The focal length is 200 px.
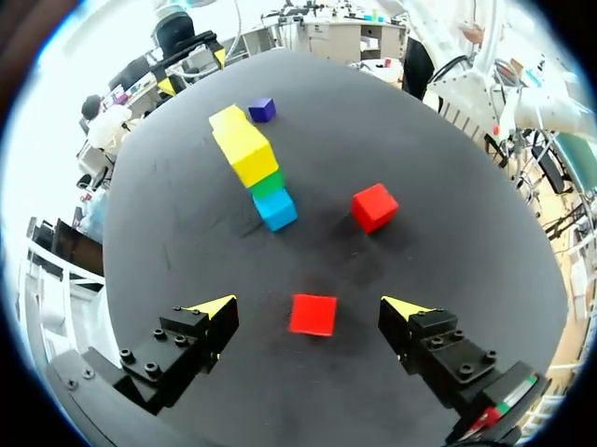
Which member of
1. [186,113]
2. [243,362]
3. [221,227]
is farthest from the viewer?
[186,113]

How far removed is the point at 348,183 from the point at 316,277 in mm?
109

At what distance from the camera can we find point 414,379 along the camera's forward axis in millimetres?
120

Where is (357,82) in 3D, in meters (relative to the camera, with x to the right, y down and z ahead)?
(0.106, -0.307, 0.320)

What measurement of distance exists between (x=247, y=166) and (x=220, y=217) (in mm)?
106

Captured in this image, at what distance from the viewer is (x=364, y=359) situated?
5.46 inches

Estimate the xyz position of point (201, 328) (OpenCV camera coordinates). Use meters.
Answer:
(-0.043, 0.040, 0.063)

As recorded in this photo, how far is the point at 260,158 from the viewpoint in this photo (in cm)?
13.5

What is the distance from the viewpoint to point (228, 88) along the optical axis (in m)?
0.379

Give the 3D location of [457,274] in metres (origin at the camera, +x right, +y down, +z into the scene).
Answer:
(0.155, 0.048, 0.155)

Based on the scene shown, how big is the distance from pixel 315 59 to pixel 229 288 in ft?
1.959

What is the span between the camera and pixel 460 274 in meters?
0.155

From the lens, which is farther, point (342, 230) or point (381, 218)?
point (342, 230)

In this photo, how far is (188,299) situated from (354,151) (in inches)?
10.47

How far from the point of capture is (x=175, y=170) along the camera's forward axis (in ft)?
0.871

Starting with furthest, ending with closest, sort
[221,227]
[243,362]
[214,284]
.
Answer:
[221,227]
[214,284]
[243,362]

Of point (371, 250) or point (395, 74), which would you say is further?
point (395, 74)

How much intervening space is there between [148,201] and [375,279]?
34.9 cm

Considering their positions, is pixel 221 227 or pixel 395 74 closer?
pixel 221 227

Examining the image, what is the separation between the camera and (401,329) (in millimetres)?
76

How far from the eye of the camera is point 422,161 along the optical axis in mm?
217

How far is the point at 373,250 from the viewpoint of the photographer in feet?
0.589

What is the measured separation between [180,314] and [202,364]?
0.024 m
